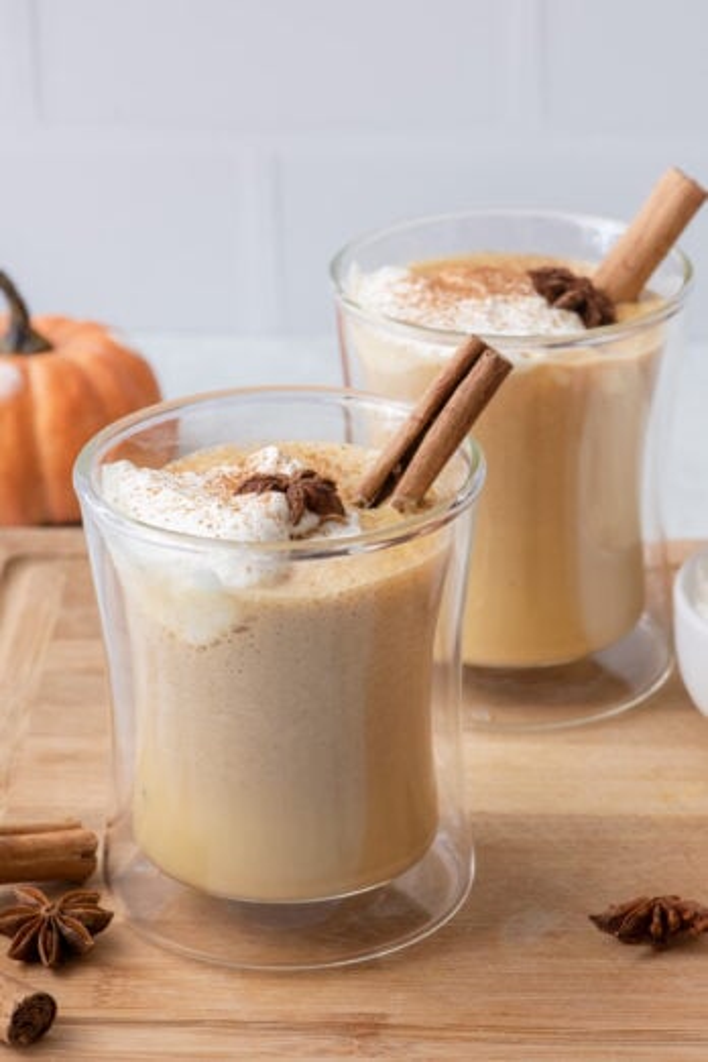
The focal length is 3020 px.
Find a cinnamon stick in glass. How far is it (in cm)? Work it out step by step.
Position in the image: (436, 426)
Edges: (373, 505), (493, 350)
Size in pixels = √((493 - 373)² + (505 - 350)²) = 196 px
Physical size ≈ 4.1 cm
Distance from the camera = focal length · physical size / size in pixels = 3020 · 4.1 / 196 = 63.2 cm
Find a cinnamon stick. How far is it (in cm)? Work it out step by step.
Position in the image: (416, 426)
Edges: (363, 505), (479, 338)
Size in pixels = √((479 - 363)² + (505 - 338)²) = 203 px
Physical size ≈ 4.3 cm
Distance from the camera = focal length · physical size / size in pixels = 3020 · 4.3 / 203 = 64.0 cm
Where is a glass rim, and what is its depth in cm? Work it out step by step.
Position in the image: (265, 548)
Edges: (74, 466), (477, 491)
Size in pixels = √((477 - 74)² + (491 - 466)²) = 404 px
Physical size ≈ 8.4 cm
Distance from the camera = focal length · physical size / size in pixels = 3020 · 8.4 / 404 = 62.8 cm
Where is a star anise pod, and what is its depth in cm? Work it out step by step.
Position in the image: (300, 493)
Edges: (241, 483), (342, 505)
Size in pixels = √((342 - 241)² + (505 - 483)²) = 103 px
Physical size ≈ 2.1 cm
Distance from the camera = focal length · physical size / size in pixels = 3020 · 2.1 / 103 = 61.6 cm
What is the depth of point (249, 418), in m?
0.677
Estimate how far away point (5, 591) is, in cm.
80.6
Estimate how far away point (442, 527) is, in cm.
62.6
